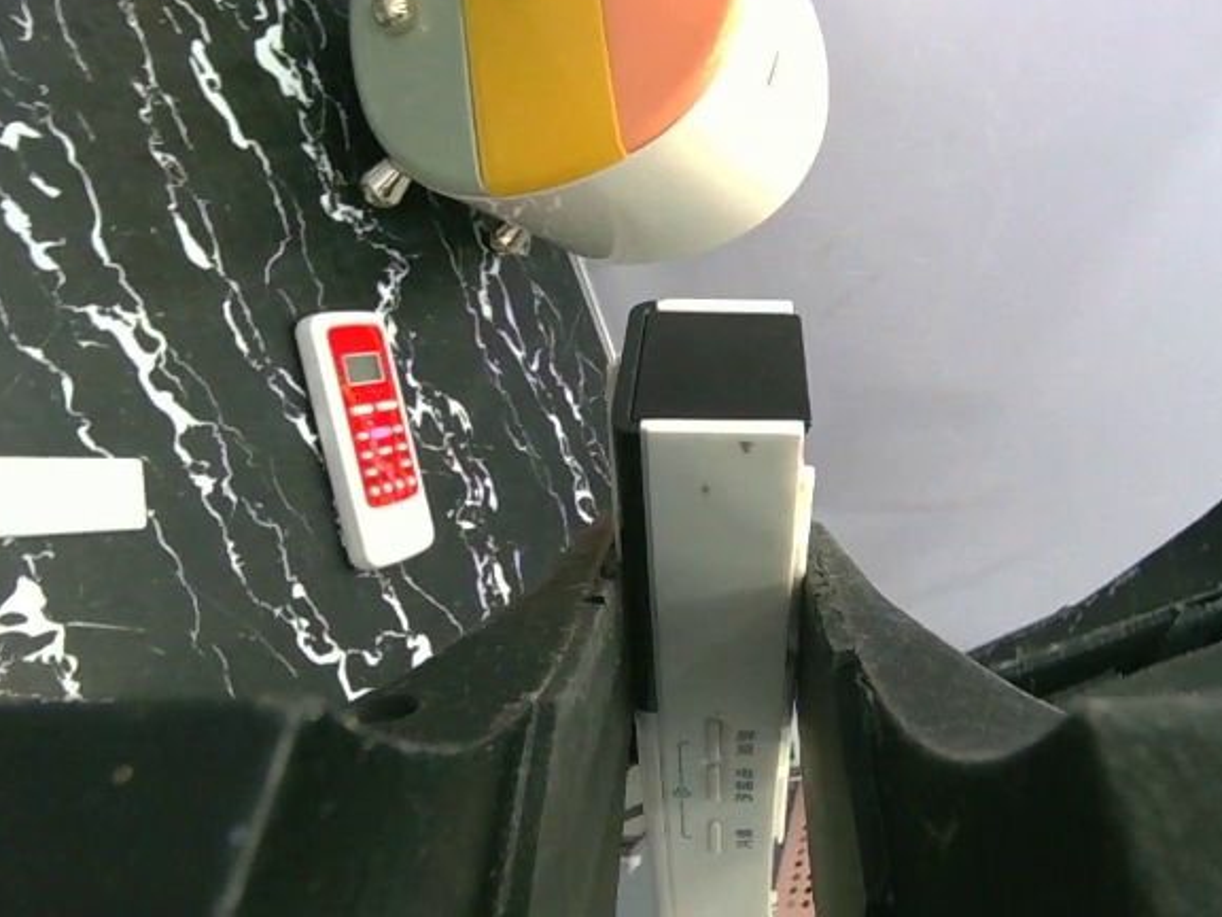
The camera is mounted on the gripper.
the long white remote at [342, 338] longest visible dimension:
0.135 metres
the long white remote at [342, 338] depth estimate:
0.474 metres
